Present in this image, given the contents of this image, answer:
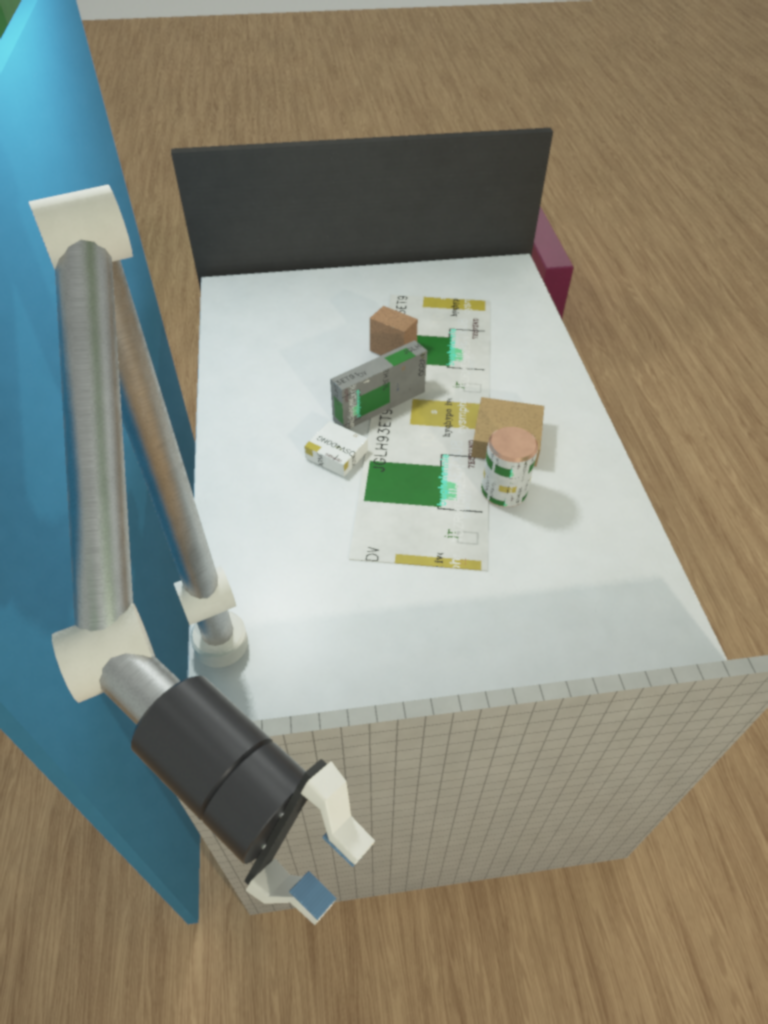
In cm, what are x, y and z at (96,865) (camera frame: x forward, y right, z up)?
(144.1, -56.4, -69.3)

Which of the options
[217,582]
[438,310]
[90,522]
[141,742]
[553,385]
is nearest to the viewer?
[141,742]

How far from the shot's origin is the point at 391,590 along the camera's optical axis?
41.71 inches

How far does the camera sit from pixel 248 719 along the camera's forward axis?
52.0 cm

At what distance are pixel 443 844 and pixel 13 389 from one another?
3.071 feet

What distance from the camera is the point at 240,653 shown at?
97.8 centimetres

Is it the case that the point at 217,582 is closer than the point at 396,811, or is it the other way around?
the point at 217,582

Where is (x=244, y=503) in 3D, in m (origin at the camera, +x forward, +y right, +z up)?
(1.163, -0.221, 0.013)

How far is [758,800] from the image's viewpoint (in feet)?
5.016

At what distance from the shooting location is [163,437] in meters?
0.711

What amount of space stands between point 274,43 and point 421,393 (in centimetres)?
395.9

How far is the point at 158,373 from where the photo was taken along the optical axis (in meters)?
1.538

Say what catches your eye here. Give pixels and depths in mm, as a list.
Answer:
- can (509, 466): 1083 mm

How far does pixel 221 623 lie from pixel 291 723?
0.623 feet

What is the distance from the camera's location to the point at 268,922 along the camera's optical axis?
138.0 cm

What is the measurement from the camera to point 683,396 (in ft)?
7.659

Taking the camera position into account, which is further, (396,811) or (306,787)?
(396,811)

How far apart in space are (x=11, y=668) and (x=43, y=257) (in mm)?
505
